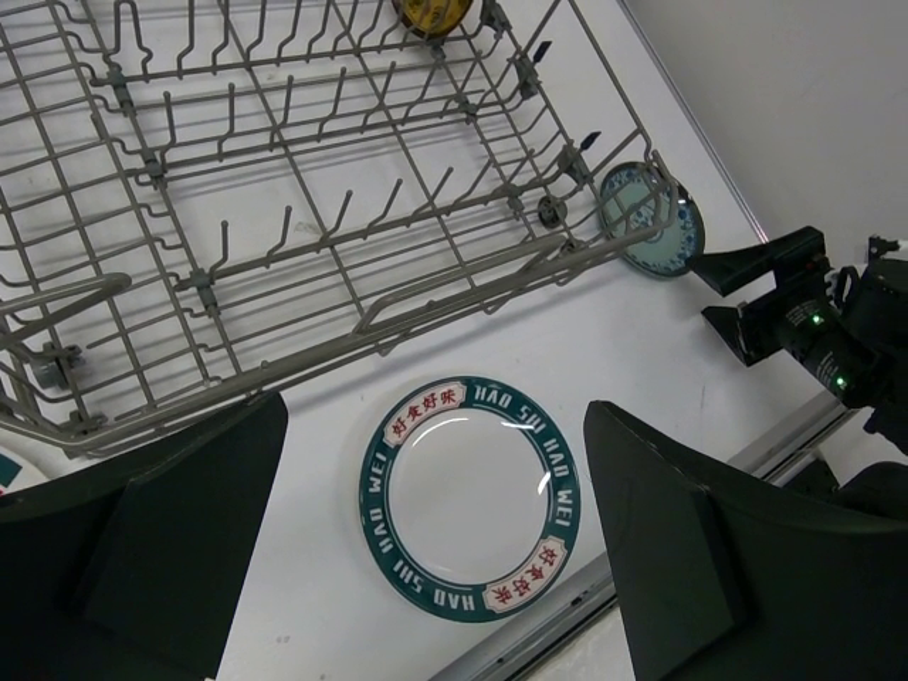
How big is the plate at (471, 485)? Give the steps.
Physical size ≈ 20.0 cm
Edge pixels: (469, 376), (469, 622)
Size in the image = 622 - 376 = 246 px
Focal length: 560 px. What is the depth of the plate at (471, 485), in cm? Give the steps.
Depth = focal length * physical size / size in the image = 560 * 20.0 / 246 = 45.5 cm
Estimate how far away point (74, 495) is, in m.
0.08
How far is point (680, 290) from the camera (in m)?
0.65
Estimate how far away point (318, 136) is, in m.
0.52
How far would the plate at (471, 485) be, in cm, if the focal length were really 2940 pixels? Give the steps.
Depth = focal length * physical size / size in the image = 2940 * 20.0 / 246 = 239.0 cm
